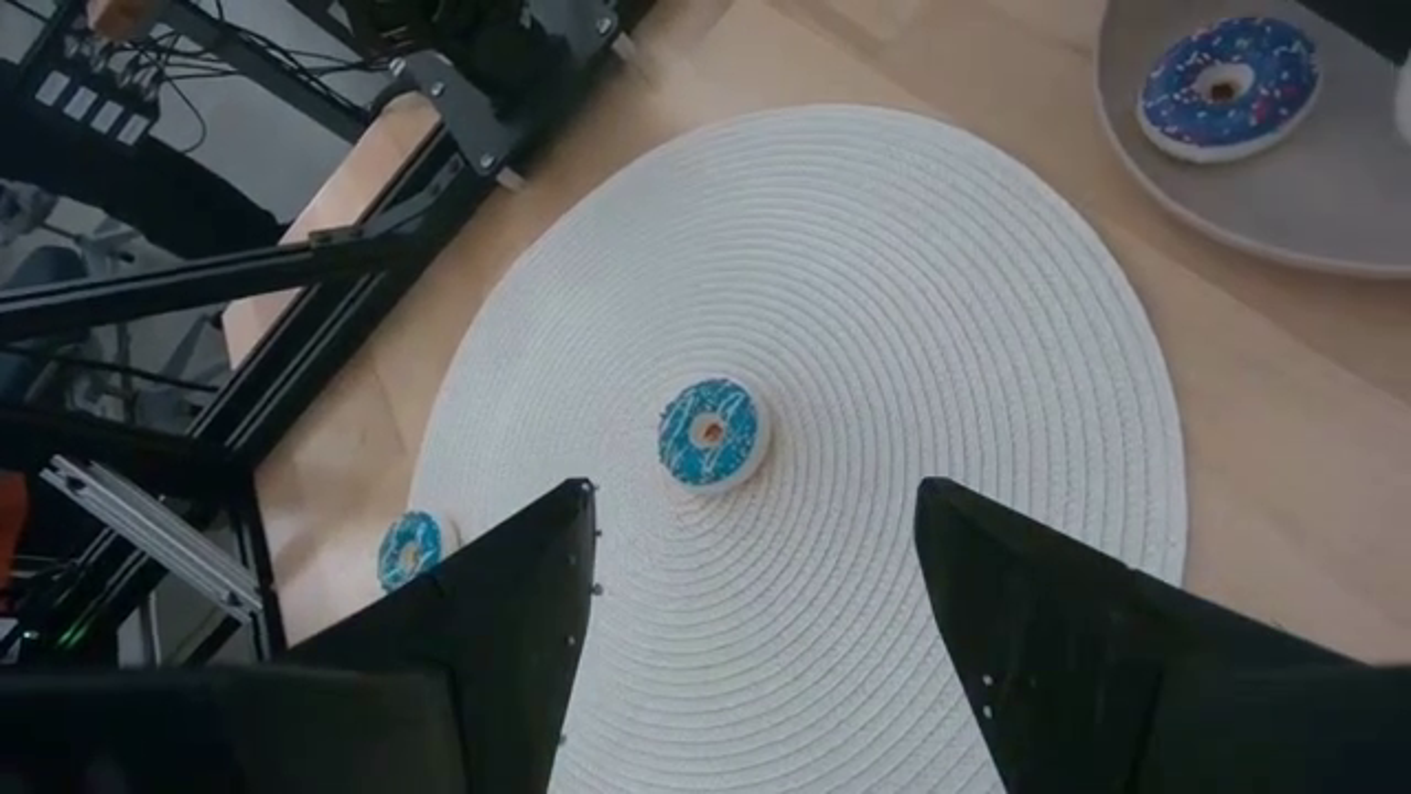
Prompt: Which edge should a side-to-side scan start from, left or right, if the larger blue donut at [1257, 43] is meant to come ahead of the small teal donut at [713, 431]?
Response: Right

Prompt: To drag the small teal donut at [713, 431] away from the larger blue donut at [1257, 43], should I pull it leftward in the picture?
Response: Yes

Prompt: Treating the picture as a map oriented with south at the top, which is further south: the larger blue donut at [1257, 43] or the small teal donut at [713, 431]?
Response: The larger blue donut

